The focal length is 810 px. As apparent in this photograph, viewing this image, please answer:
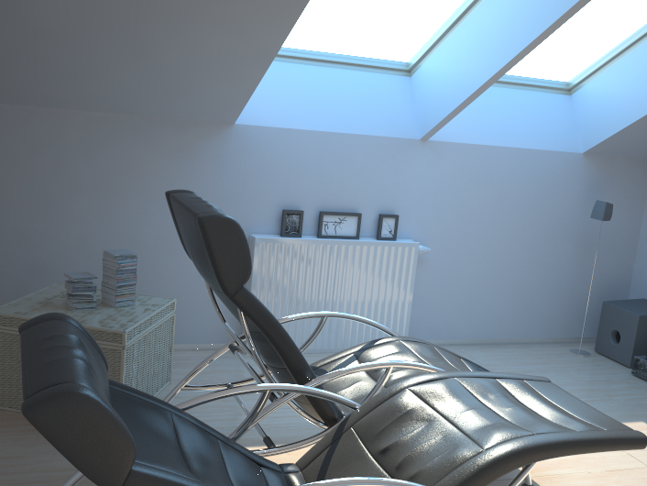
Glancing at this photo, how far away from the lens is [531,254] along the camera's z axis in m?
6.20

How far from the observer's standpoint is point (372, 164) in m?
5.59

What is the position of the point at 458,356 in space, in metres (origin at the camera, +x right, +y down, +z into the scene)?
(0.71, 0.60, 4.27)

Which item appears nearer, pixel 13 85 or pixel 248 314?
pixel 248 314

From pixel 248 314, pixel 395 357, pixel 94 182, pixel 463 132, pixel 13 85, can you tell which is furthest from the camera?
pixel 463 132

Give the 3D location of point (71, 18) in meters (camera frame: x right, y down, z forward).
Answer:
(-1.20, -1.07, 3.93)

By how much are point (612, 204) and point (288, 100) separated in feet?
8.29

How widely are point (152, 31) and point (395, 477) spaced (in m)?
2.56

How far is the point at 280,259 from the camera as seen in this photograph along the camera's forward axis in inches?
211

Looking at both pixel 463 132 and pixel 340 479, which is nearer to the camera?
pixel 340 479

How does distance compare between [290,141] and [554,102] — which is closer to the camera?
[290,141]

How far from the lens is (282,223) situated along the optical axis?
17.7 feet

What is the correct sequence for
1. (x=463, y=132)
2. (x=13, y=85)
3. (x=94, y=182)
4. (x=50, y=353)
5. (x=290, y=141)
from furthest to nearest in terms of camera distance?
(x=463, y=132) → (x=290, y=141) → (x=94, y=182) → (x=13, y=85) → (x=50, y=353)

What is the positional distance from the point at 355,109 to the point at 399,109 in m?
0.34

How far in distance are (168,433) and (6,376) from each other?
74.1 inches

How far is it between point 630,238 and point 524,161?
1233mm

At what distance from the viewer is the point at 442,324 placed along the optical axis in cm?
604

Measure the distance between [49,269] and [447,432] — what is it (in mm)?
3084

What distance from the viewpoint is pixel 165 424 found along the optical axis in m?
2.63

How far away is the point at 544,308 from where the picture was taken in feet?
20.8

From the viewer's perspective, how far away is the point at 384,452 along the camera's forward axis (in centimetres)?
280

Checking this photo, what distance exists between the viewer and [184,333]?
5.35 meters

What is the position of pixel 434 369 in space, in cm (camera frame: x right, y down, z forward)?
(47, 54, 345)
